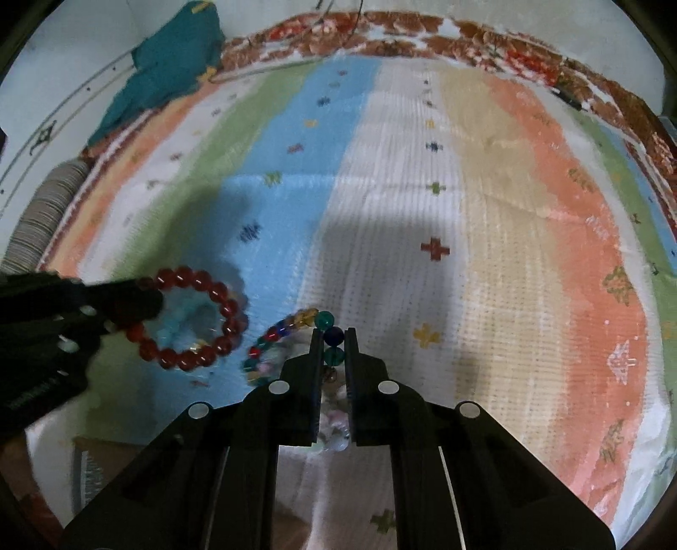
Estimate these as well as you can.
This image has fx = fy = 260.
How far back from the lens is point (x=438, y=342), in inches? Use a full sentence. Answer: Point (x=438, y=342) lies at roughly 5.5 inches from the camera.
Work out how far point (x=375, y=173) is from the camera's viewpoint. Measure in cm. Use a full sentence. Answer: Point (x=375, y=173) lies at roughly 20.9 centimeters from the camera.
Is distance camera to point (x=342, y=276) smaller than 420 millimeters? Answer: yes
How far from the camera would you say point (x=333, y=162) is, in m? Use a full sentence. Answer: In camera coordinates, point (x=333, y=162) has a depth of 0.225 meters.
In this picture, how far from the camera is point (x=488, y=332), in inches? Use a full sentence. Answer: Seen from the camera, point (x=488, y=332) lies at a depth of 5.4 inches.
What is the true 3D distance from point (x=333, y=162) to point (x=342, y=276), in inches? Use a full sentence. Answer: As the crow flies, point (x=333, y=162) to point (x=342, y=276) is 4.7 inches.
